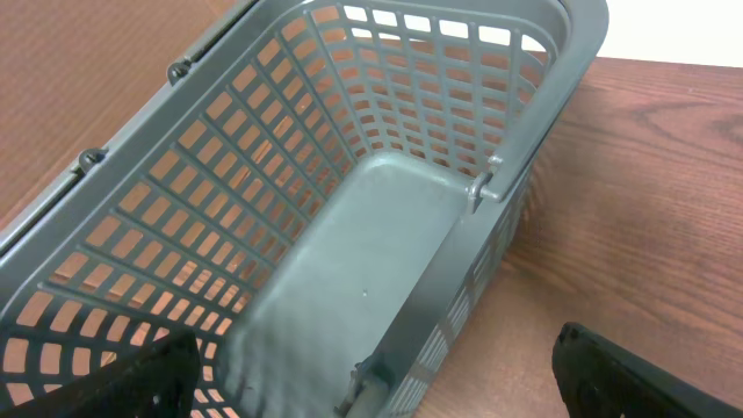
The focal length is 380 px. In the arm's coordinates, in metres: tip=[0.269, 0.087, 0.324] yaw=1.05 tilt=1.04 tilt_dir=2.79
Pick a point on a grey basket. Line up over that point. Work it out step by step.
Grey basket: pixel (285, 220)
Where the gripper would land: (416, 377)
Error right in the image ≈ -0.189 m
Error up in the image ≈ 0.212 m
Image right, in the arm's axes = (cos(yaw), sin(yaw)) = (cos(1.05), sin(1.05)) = (0.498, 0.867)
Image up, in the arm's axes = (-sin(yaw), cos(yaw)) = (-0.867, 0.498)
Move = error right × image right + error up × image up = -0.189 × (0.498, 0.867) + 0.212 × (-0.867, 0.498) = (-0.278, -0.058) m
Goal = tip + move = (0.269, 0.087) + (-0.278, -0.058) = (-0.009, 0.029) m
Length of the move = √((-0.278)² + (-0.058)²) = 0.284 m
Already lined up (within 0.02 m)? 0.284 ≥ 0.02, so no
